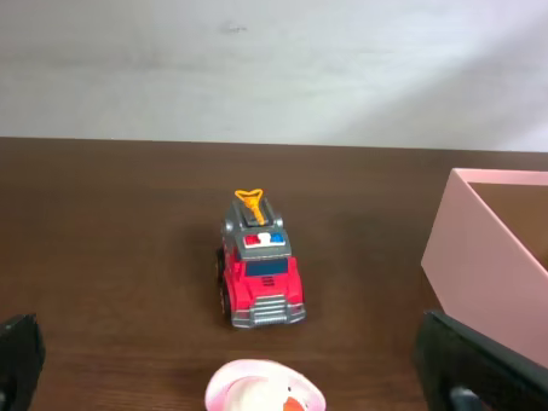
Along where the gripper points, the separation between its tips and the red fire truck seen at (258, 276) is 169 millimeters.
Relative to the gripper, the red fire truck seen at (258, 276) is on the right.
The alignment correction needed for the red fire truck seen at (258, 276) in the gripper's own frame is 21 millimeters right and 114 millimeters down.
